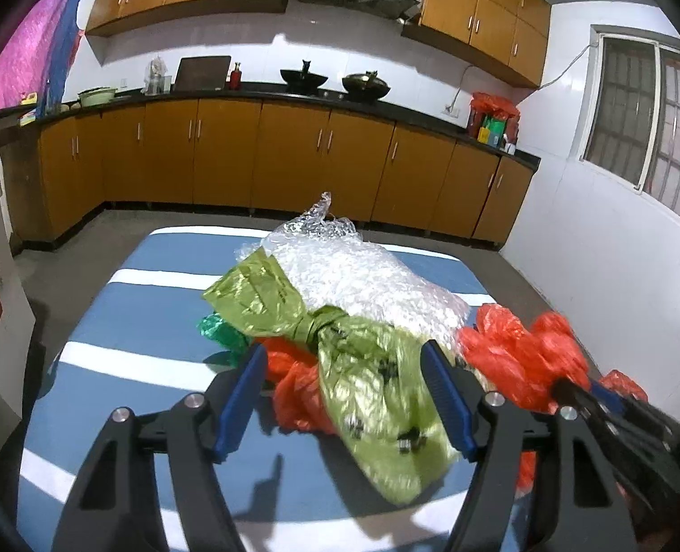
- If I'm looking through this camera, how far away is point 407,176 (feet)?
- 5.2ft
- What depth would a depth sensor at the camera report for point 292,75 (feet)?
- 4.3ft
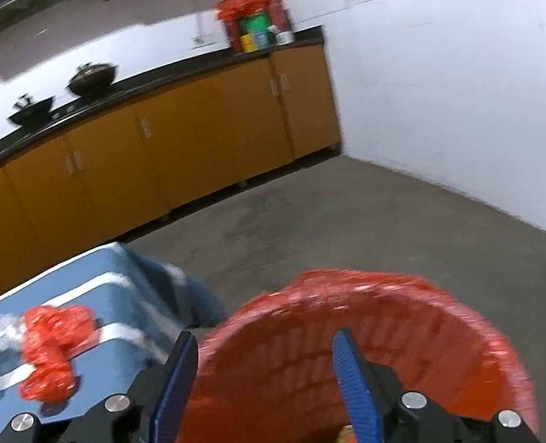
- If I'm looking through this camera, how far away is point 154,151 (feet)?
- 5.4ft
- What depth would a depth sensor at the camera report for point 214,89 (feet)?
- 5.5ft
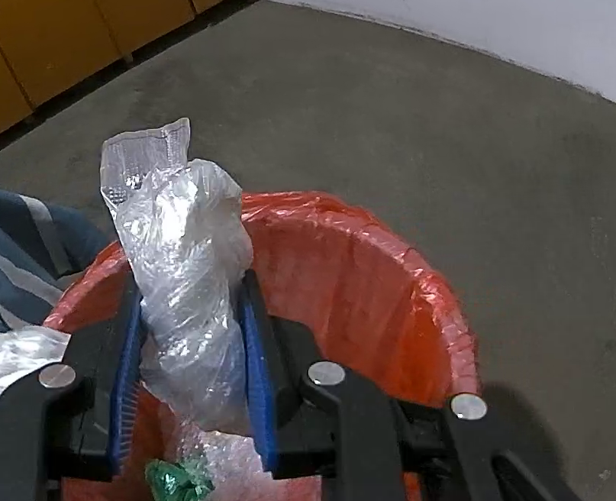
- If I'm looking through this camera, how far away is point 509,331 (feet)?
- 2.5ft
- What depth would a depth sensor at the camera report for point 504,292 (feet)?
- 2.7ft
